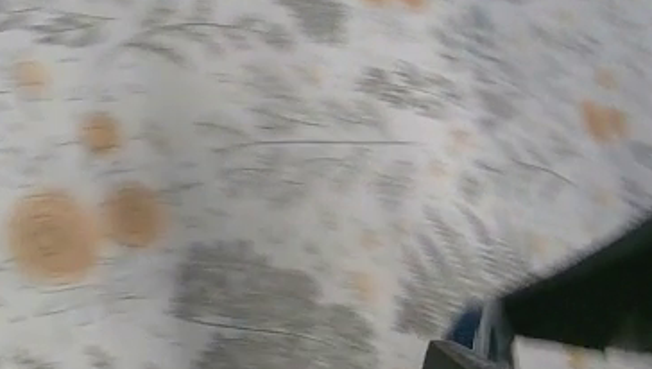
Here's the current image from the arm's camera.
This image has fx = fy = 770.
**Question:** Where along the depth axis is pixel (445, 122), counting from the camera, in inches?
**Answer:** 20.5 inches.

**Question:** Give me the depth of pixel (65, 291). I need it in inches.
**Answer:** 11.7 inches.

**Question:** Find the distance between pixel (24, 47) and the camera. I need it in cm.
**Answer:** 31.7 centimeters.

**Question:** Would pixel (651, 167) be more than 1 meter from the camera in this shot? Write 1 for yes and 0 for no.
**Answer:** 0

